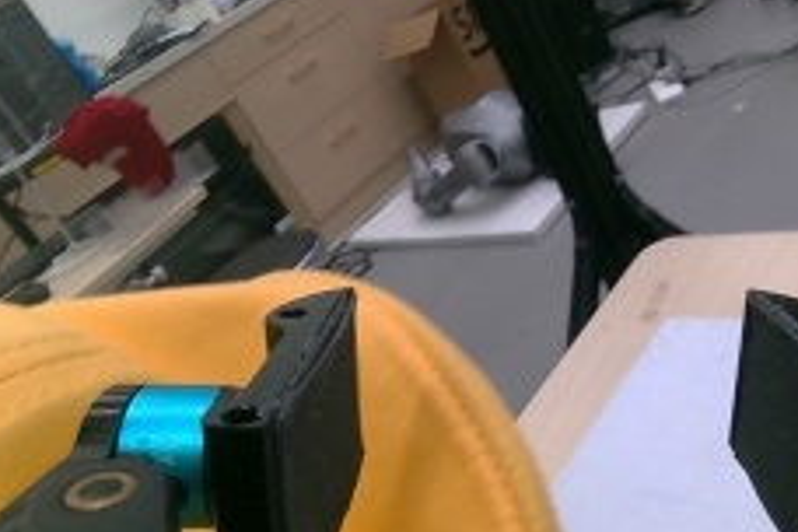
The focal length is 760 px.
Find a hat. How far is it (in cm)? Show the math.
Pixel: (106, 134)
Edge pixels: (67, 117), (171, 159)
Size in the image = √((171 − 67)² + (159 − 117)²) = 112 px
Physical size ≈ 20.5 cm
Depth = focal length × physical size ÷ size in the image = 760 × 20.5 ÷ 112 = 139.1 cm
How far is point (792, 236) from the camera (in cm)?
50.0
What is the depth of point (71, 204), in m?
1.658
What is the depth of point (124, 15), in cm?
286.3
